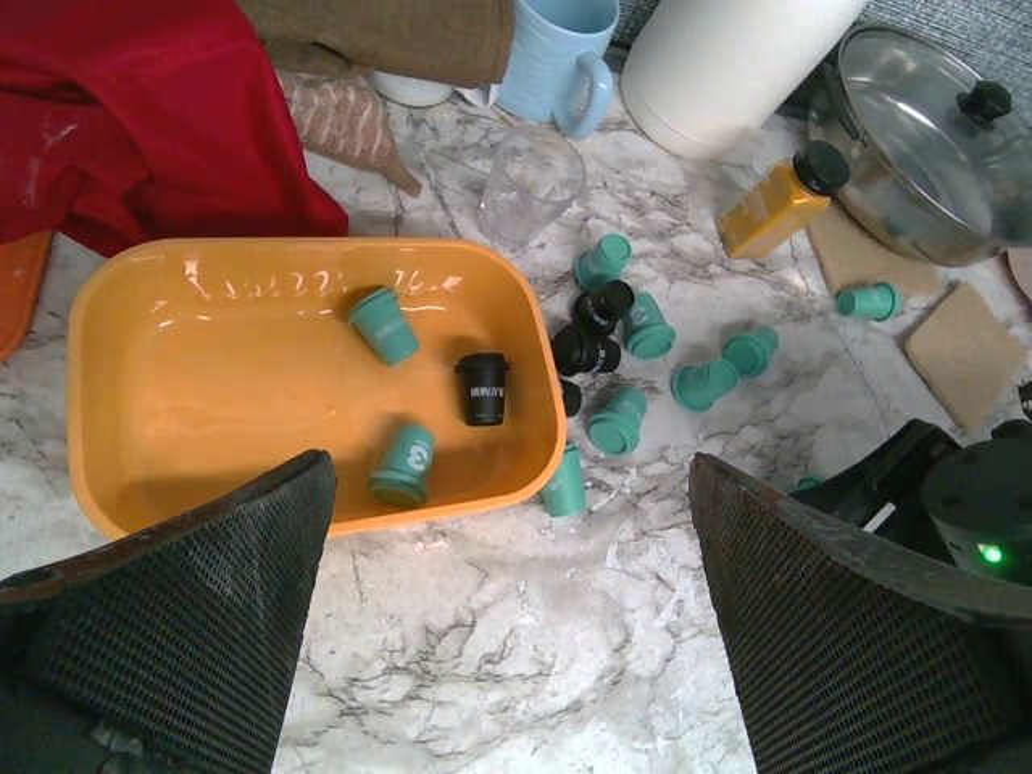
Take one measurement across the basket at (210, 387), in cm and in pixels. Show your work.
True size ≈ 24.5 cm
Edge pixels: (67, 390), (561, 383)
Size in pixels = √((561 - 67)² + (390 - 383)²) = 494 px
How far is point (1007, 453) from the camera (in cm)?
26.7
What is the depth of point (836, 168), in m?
0.47
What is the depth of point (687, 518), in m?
0.45
